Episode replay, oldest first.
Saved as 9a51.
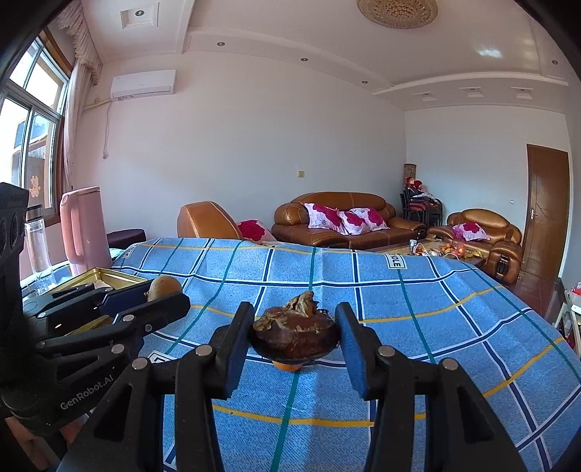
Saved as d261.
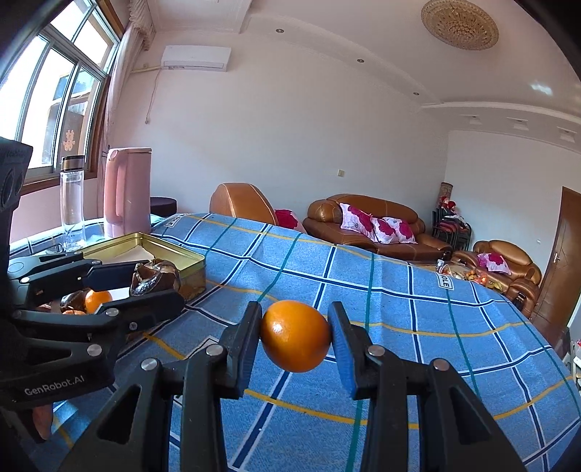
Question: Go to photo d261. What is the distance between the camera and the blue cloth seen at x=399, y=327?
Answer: I'd say 0.29 m.

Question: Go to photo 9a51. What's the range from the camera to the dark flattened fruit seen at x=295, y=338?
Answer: I'd say 0.09 m.

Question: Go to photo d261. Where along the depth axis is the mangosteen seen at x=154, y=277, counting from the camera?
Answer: It's about 0.12 m away.

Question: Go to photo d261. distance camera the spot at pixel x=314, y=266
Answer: 0.39 m.

